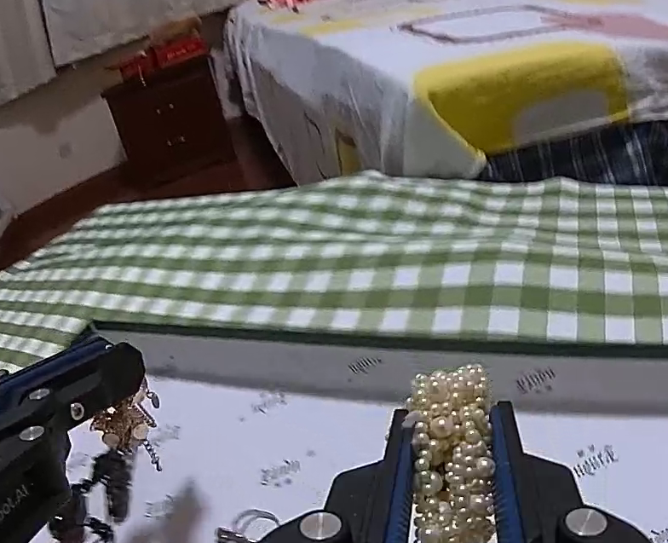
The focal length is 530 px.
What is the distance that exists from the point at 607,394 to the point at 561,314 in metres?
0.061

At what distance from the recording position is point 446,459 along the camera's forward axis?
0.107m

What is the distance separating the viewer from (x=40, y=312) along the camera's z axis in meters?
0.409

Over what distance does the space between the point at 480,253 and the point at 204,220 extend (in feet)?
0.845

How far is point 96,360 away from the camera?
163 mm

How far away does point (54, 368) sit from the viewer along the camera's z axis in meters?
0.156

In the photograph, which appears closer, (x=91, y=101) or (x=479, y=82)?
(x=479, y=82)

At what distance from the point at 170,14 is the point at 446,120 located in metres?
2.142

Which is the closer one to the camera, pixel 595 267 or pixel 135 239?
pixel 595 267

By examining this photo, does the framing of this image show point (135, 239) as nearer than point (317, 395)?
No

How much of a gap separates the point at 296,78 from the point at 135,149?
4.721ft

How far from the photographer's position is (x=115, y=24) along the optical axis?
2.019 m

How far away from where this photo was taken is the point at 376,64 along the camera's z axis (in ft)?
1.647

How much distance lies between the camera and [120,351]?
17.3cm

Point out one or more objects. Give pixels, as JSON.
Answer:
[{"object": "gold chain", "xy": [126, 420]}, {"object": "small ring", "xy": [236, 534]}, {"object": "pearl bracelet", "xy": [454, 467]}]

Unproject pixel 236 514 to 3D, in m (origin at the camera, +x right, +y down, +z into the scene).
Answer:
(-0.045, 0.100, 0.201)

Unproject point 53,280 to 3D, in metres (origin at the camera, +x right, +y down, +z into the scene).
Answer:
(-0.274, 0.005, 0.452)

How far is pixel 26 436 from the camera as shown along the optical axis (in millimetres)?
112
